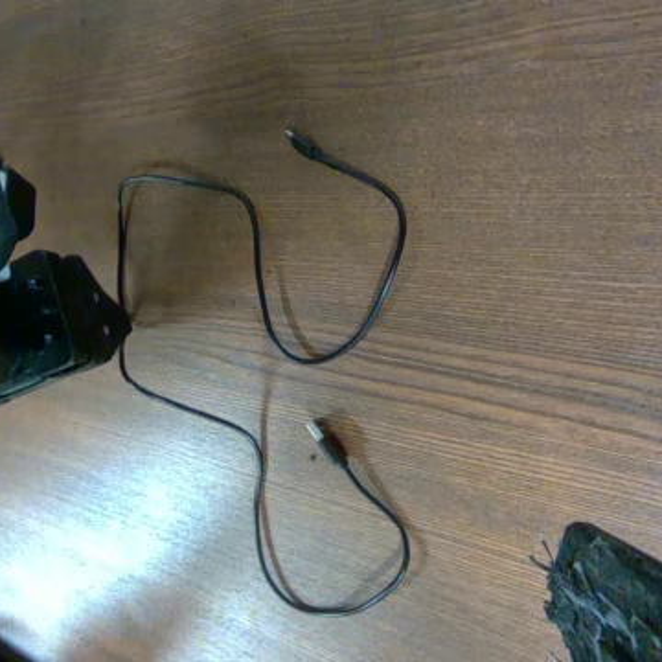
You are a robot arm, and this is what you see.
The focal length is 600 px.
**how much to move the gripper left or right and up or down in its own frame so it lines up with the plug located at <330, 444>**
3.1 cm to the right, 13.4 cm down

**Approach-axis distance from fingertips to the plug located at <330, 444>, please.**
21.8 cm

